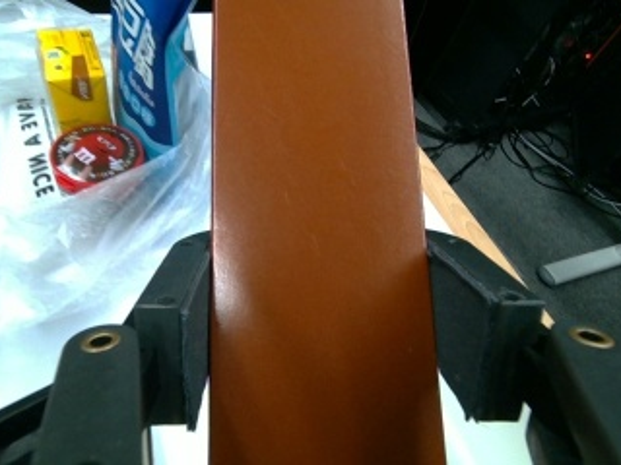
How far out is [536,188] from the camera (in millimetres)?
1654

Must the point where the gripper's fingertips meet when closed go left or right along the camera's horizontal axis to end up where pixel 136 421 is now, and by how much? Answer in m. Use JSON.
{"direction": "left", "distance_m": 0.022}

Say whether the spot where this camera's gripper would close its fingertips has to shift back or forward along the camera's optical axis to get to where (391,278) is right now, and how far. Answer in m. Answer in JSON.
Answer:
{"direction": "back", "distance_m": 0.021}

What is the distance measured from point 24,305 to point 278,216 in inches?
9.53

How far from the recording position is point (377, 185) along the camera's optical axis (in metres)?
0.10

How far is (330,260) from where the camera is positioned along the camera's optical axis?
90 millimetres

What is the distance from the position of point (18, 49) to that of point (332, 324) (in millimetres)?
426

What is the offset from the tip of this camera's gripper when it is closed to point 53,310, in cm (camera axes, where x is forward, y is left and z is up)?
(16.1, 17.5, -4.7)

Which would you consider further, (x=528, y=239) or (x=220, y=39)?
(x=528, y=239)

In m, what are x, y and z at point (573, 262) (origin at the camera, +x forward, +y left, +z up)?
(1.414, -0.843, -0.097)

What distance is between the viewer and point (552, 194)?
1.66 meters

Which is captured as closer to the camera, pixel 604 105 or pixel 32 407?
pixel 32 407

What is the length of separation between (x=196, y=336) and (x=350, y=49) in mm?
74

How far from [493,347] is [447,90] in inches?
67.89

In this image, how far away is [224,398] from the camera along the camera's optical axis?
83 millimetres

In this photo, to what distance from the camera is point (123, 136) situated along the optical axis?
31.0cm

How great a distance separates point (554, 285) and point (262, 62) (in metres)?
1.50

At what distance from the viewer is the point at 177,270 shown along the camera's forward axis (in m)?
0.08

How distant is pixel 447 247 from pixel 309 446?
1.97 inches

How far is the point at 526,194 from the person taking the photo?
5.308 ft

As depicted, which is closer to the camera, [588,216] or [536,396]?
[536,396]

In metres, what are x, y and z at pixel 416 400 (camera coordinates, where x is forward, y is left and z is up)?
(0.087, -0.021, -0.034)

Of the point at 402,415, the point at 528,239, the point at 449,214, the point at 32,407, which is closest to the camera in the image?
the point at 32,407

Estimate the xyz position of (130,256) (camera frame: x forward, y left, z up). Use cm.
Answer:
(30.0, 13.2, -1.8)

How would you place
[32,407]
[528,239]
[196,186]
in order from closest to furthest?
[32,407] < [196,186] < [528,239]

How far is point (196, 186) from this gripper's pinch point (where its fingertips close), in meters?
0.24

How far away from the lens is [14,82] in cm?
37.6
